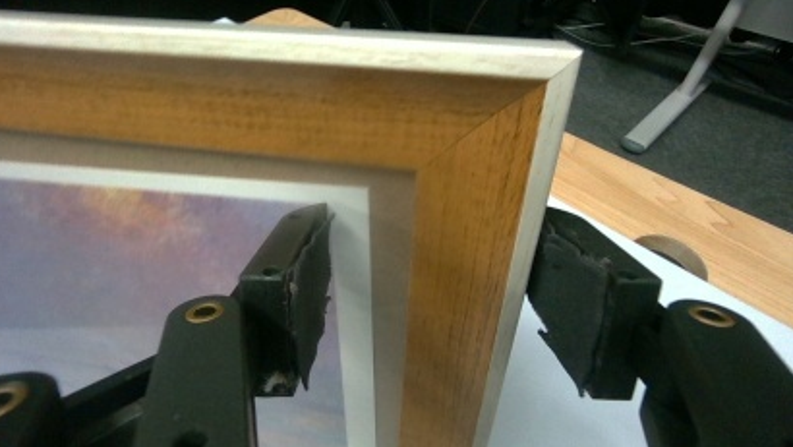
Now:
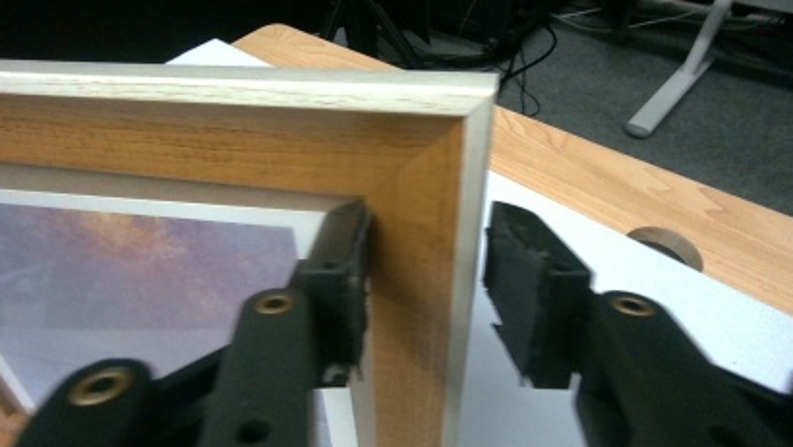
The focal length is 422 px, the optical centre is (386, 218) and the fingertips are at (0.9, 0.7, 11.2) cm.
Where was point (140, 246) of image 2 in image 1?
[148, 226]
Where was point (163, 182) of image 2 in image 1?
[183, 153]
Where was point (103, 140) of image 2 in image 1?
[119, 103]
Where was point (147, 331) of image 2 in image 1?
[151, 322]
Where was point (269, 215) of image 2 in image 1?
[305, 191]
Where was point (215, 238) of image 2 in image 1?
[238, 217]
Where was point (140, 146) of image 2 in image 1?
[162, 110]
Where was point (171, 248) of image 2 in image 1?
[185, 228]
